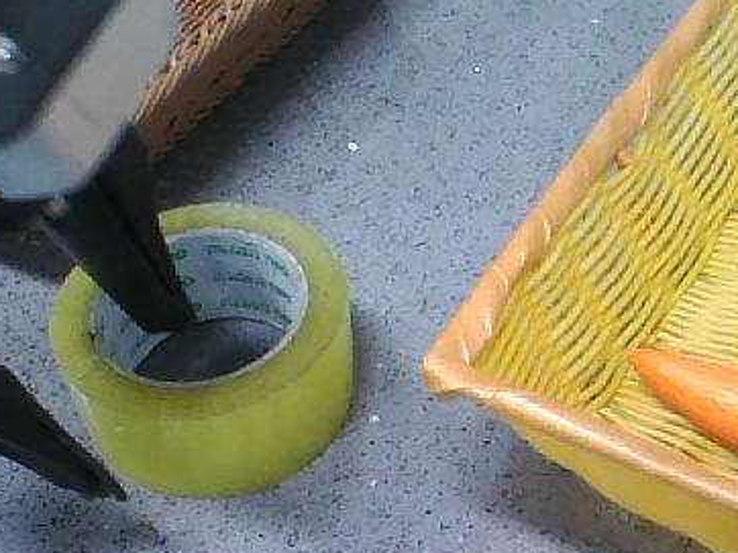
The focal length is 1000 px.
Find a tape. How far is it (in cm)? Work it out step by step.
Pixel: (204, 431)
Edge pixels: (83, 417), (347, 284)
Apparent size = √((347 − 83)² + (417 − 284)²) = 296 px
Physical size ≈ 10.7 cm
Distance from the camera = focal length × physical size ÷ apparent size = 1000 × 10.7 ÷ 296 = 36.1 cm
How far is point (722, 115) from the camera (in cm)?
41.8
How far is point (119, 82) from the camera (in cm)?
22.5
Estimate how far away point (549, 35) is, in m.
0.529
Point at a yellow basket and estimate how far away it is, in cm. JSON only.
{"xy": [686, 235], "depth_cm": 39.8}
